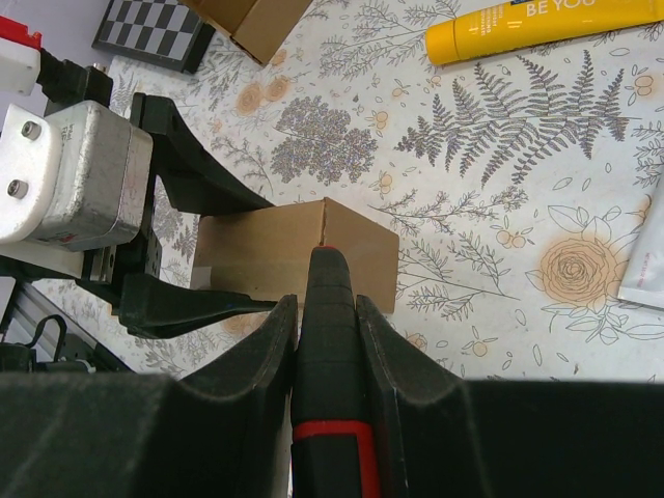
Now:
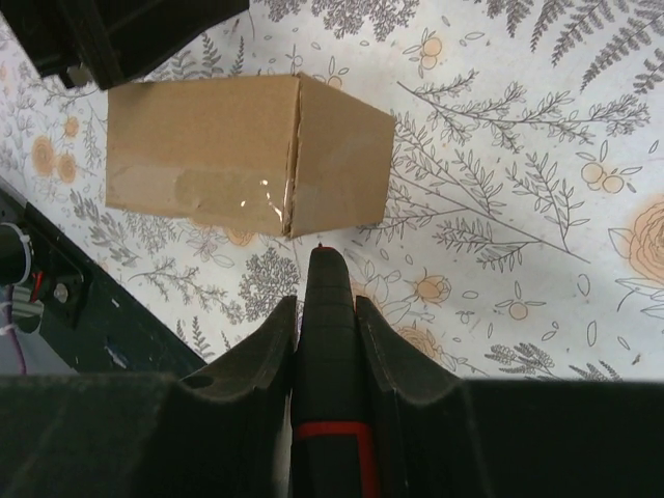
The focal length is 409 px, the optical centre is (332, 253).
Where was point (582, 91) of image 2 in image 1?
[483, 189]
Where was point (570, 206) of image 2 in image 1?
[495, 262]
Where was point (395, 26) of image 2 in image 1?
[362, 172]
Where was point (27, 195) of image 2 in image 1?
[98, 337]
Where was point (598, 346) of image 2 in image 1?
[545, 364]
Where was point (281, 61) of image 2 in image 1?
hidden
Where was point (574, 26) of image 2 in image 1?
[468, 154]
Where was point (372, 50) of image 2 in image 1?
[349, 188]
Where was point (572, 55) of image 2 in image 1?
[471, 170]
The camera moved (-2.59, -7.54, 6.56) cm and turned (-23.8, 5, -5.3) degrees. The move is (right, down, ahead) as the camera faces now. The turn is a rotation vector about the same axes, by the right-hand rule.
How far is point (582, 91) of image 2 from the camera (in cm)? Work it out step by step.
Match in image 1: (483, 189)
Lens distortion: small
With the camera's turn undone = (483, 189) rotated by (23.8, -5, 5.3) degrees = (478, 12)
Shift in x = 478 - 582 = -104 px
Pixels from centre = 478 - 332 = 146 px
Depth = (focal length × move right - pixels from centre × move ahead) / shift = (409 × (-2.59) - 146 × 6.56) / (-104) = (-1059.31 - 957.76) / (-104) = -2017.07 / (-104) = 19.4 cm
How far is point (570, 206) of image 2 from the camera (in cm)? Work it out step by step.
Match in image 1: (495, 262)
Lens distortion: small
With the camera's turn undone = (495, 262) rotated by (23.8, -5, 5.3) degrees = (471, 101)
Shift in y = 101 - 206 = -105 px
Pixels from centre = 101 - 253 = -152 px
Depth = (focal length × move down - pixels from centre × move ahead) / shift = (409 × (-7.54) - (-152) × 6.56) / (-105) = (-3083.86 - (-997.12)) / (-105) = -2086.74 / (-105) = 19.9 cm
